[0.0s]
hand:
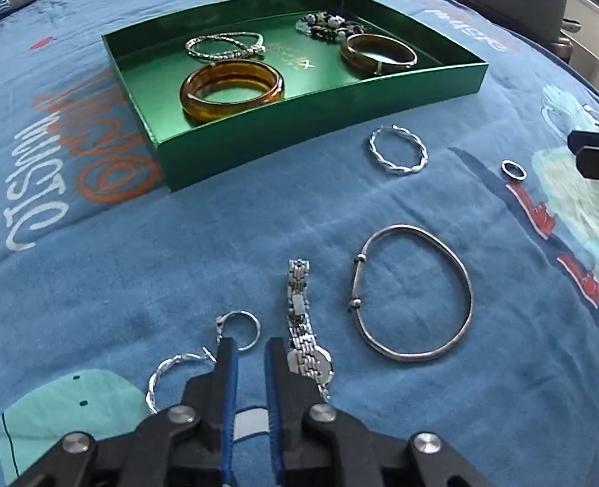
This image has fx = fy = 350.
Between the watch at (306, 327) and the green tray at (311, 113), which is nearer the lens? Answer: Looks like the watch.
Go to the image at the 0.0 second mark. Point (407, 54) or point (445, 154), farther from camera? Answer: I think point (407, 54).
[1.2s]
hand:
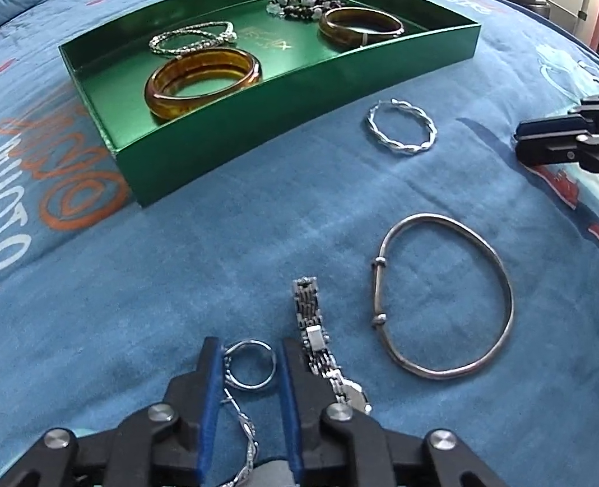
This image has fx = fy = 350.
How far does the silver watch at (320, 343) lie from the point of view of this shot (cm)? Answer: The silver watch at (320, 343) sits about 11.7 cm away.
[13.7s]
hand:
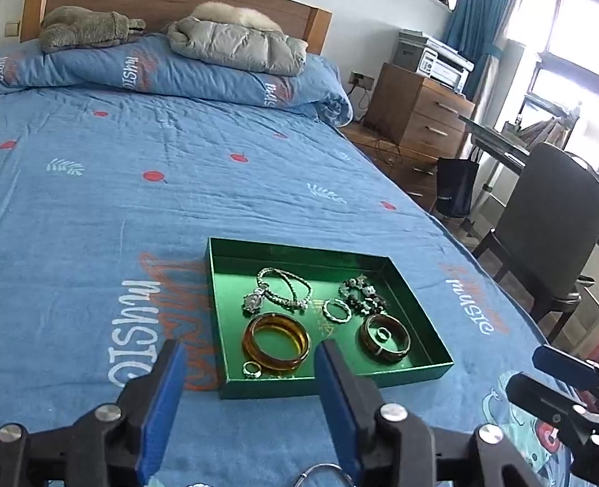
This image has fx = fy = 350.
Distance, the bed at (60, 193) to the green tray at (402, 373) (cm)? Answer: 56.9 cm or so.
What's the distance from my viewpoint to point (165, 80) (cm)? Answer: 106.3 cm or so.
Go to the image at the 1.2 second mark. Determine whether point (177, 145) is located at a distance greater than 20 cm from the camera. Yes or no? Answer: no
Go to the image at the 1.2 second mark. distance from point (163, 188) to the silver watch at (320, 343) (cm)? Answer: Straight line: 9.7 cm.
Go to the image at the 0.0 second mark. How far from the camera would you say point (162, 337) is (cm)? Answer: I'd say 14.1 cm.
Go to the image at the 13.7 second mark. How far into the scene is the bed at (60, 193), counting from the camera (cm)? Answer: Depth: 46.2 cm.
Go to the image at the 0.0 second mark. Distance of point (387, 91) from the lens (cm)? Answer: Maybe 21.6 cm.
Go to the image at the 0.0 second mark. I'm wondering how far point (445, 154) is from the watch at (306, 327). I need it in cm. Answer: The distance is about 15.1 cm.
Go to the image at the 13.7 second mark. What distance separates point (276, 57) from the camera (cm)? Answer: Roughly 120.3 cm.
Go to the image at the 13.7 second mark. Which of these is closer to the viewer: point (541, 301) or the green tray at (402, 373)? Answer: Looks like the green tray at (402, 373).
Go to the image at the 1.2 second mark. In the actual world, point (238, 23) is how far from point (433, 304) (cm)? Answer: I'd say 28.0 cm.
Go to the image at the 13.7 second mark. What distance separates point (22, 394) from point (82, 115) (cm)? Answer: 81.6 cm
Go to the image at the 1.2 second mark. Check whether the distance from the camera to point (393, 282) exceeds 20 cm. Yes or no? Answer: no
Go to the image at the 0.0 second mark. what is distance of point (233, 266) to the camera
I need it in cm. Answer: 16.2 cm.
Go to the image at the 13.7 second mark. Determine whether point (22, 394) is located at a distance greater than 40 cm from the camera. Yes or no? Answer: no
